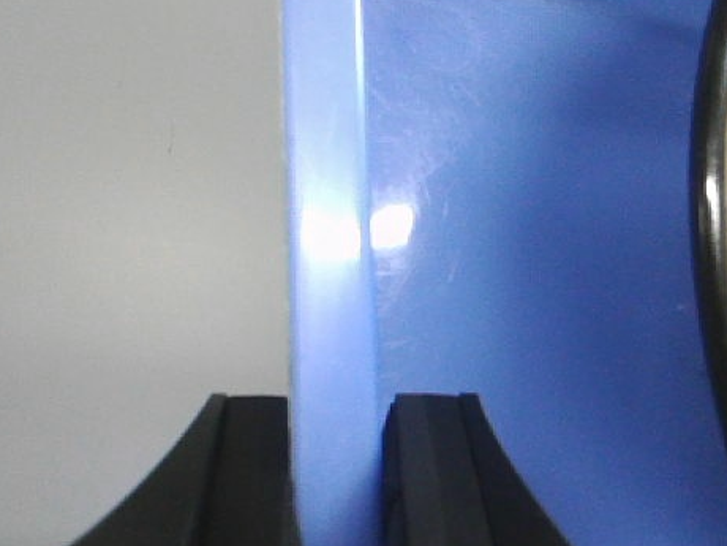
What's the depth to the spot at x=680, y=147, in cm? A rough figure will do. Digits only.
20

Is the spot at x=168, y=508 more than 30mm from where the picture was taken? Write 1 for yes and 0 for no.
1

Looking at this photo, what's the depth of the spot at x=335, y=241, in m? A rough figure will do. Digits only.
0.10

